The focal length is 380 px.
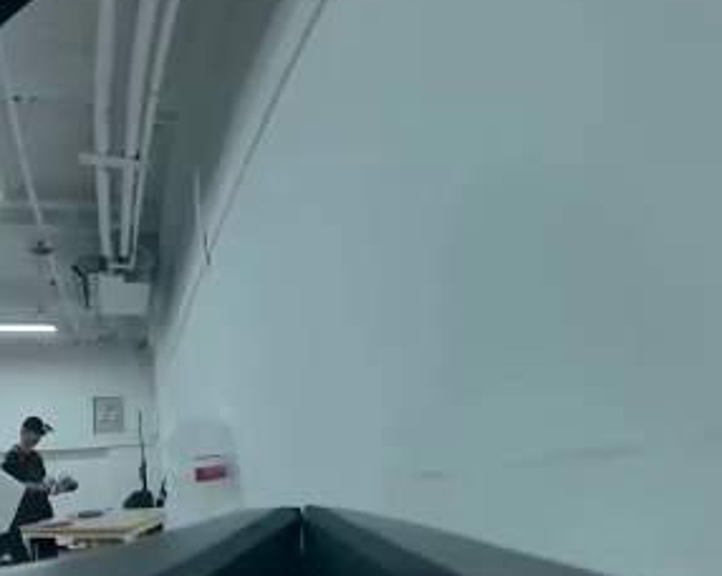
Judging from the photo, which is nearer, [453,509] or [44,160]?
[453,509]

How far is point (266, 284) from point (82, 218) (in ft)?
9.13

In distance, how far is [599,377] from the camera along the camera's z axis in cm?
33.4

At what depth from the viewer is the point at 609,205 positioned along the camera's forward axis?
0.34 metres

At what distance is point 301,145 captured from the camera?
0.91 metres

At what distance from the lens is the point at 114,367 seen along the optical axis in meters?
4.35

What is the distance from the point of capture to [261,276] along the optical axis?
1113 millimetres

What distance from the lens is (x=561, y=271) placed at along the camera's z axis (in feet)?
1.24

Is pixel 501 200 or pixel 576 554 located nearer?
pixel 576 554

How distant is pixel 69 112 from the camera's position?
2030 millimetres

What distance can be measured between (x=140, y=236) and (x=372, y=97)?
3.26 metres

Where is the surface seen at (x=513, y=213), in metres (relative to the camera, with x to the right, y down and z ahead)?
(0.174, -0.085, 0.427)

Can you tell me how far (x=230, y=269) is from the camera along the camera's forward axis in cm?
140.5

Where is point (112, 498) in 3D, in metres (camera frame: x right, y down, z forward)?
(-3.006, 2.598, 3.661)

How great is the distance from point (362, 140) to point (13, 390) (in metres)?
5.29

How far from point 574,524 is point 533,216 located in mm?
322

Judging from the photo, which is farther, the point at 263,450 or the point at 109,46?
the point at 109,46

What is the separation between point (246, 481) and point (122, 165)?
1.67m

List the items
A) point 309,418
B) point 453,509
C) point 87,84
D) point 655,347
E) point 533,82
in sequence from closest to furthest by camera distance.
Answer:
point 655,347, point 533,82, point 453,509, point 309,418, point 87,84

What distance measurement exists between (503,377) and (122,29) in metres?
2.20

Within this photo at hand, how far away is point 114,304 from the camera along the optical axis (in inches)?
124.83

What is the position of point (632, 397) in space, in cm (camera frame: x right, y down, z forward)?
(24.6, 9.3, 30.5)

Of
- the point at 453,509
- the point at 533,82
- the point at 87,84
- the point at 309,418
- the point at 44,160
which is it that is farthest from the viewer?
the point at 44,160
